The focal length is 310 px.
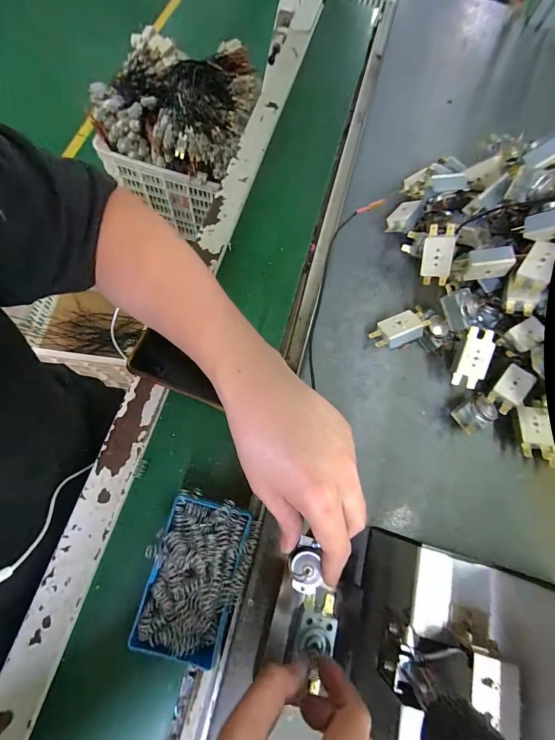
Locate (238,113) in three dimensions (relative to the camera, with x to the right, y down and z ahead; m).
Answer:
(-0.108, -0.716, 0.876)

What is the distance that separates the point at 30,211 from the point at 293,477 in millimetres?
235

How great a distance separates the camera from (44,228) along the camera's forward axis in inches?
8.22

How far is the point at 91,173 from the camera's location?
0.777 feet

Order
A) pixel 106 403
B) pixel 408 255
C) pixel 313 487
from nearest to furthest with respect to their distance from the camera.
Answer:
pixel 313 487, pixel 408 255, pixel 106 403

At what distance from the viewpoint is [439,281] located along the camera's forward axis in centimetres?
33.4

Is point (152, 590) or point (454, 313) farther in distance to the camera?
point (454, 313)

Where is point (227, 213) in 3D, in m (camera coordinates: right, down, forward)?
(-0.066, -0.206, 0.413)

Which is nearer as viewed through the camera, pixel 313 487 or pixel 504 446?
pixel 313 487

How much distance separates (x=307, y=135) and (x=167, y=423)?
18.75 inches

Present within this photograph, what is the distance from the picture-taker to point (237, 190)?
429 mm

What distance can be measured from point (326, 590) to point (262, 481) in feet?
0.40

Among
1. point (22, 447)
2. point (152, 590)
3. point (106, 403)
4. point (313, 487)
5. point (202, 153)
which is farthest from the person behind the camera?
point (202, 153)

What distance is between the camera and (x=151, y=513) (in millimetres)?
294

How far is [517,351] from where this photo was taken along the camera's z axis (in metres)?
0.33

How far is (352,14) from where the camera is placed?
640 mm

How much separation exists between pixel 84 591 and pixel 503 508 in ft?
1.28

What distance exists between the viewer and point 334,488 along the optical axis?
185 mm

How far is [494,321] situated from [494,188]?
0.13 meters

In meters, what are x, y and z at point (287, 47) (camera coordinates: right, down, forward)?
(0.018, -0.565, 0.549)

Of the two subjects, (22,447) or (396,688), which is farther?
(22,447)

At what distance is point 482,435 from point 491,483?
47mm

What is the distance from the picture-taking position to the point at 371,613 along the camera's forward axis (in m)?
0.23
